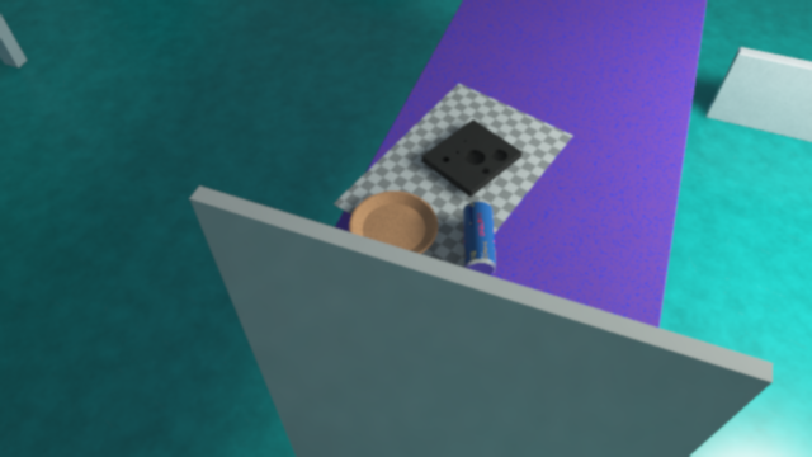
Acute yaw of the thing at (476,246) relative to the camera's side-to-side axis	88°
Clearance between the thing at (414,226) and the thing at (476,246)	45 millimeters
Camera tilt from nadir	38°
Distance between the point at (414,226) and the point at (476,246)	139 millimeters
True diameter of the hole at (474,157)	41 millimeters
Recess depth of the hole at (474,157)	11 millimeters
